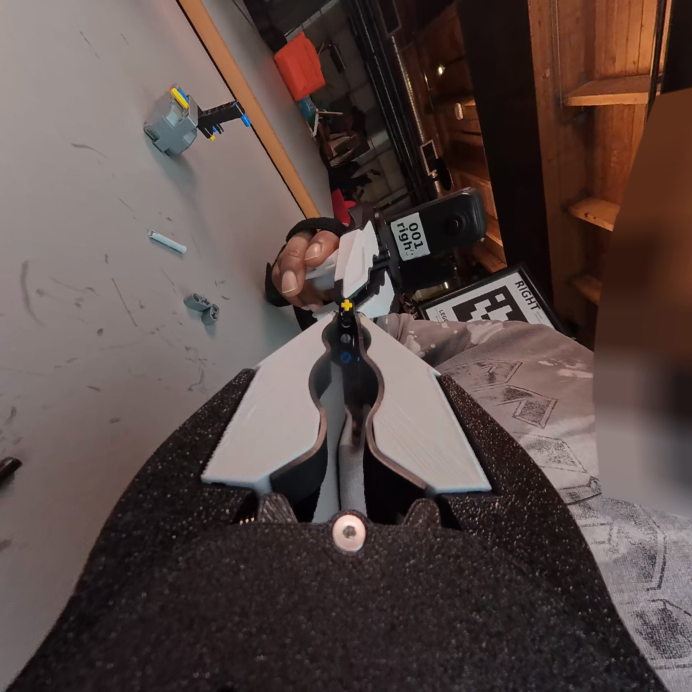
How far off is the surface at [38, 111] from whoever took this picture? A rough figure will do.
Around 6 inches.
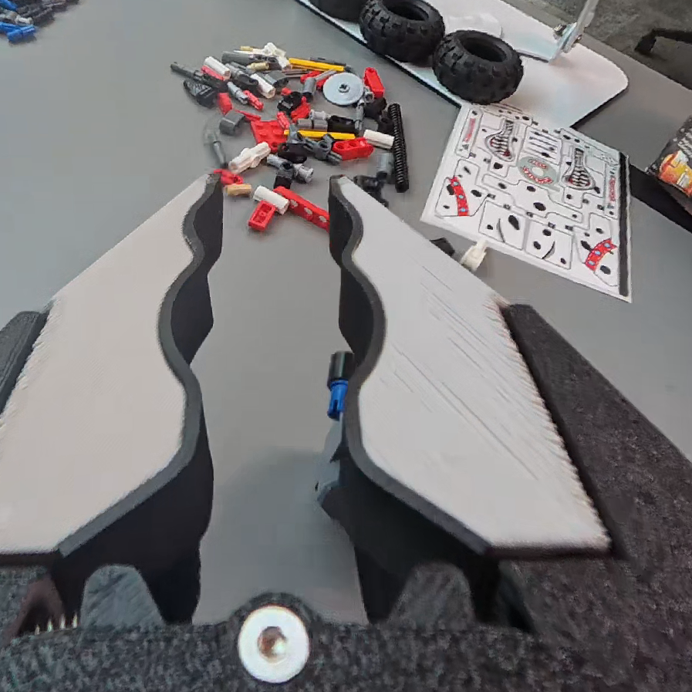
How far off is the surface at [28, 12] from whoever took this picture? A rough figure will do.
Around 12 inches.
